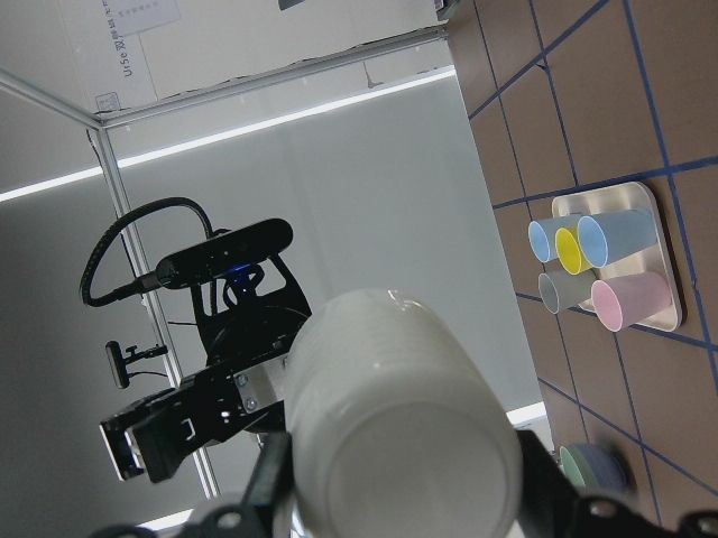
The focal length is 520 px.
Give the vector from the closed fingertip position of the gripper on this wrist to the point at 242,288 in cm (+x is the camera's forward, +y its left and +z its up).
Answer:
(18.0, 8.9, 4.5)

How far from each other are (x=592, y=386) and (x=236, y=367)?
99.5cm

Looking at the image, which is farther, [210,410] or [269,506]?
[210,410]

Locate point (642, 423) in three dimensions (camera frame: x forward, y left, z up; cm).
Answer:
(92.1, -49.7, -27.3)

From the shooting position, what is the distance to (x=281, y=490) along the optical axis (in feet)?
0.42

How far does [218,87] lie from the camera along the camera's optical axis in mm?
1340

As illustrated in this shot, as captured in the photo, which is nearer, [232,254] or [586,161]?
[232,254]

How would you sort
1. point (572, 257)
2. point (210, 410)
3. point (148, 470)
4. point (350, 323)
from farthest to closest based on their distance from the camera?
point (572, 257) > point (210, 410) > point (148, 470) > point (350, 323)

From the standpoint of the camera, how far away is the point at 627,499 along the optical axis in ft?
3.41

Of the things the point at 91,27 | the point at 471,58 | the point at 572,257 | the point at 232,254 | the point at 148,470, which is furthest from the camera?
the point at 91,27

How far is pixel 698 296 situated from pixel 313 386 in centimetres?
69.9

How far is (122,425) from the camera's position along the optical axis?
0.23 metres

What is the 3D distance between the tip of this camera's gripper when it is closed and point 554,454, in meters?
1.56

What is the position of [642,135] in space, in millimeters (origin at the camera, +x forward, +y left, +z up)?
(698, -376, 180)

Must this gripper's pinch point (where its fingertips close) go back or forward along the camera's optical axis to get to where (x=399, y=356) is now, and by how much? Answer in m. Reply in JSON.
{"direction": "back", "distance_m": 0.023}

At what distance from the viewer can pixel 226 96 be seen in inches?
53.16

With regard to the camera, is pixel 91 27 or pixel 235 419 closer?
pixel 235 419

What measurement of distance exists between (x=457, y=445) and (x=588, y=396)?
3.646 ft

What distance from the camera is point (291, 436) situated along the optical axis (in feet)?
0.48

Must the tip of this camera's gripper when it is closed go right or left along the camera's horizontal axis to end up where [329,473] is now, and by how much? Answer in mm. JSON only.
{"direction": "left", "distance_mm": 20}

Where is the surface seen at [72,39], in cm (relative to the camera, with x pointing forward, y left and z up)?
(232.5, 129.5, 102.9)

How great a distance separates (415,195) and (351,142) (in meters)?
0.38

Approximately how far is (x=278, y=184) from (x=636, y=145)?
1854 millimetres

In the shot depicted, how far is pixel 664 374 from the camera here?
81.0 centimetres

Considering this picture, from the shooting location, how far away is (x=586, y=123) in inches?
32.48

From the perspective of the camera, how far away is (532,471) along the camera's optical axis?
0.13m

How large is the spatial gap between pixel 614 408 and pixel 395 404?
1038mm
